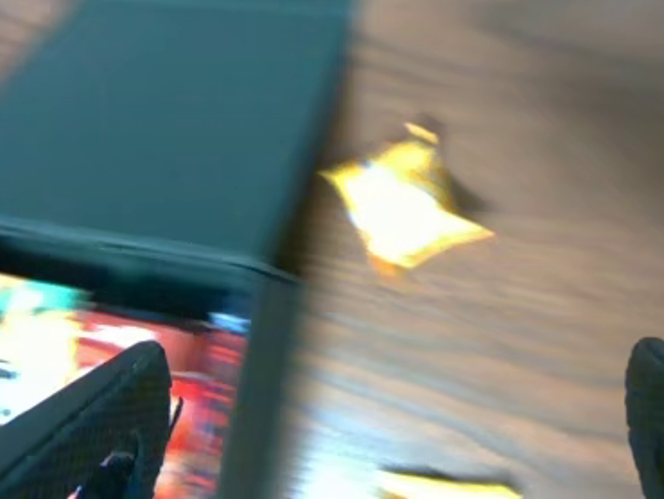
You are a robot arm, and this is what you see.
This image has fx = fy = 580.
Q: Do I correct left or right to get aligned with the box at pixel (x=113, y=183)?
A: Left.
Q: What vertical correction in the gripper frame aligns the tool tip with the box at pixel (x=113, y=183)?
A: Down by 2.0 in.
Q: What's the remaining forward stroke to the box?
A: 7.2 in.
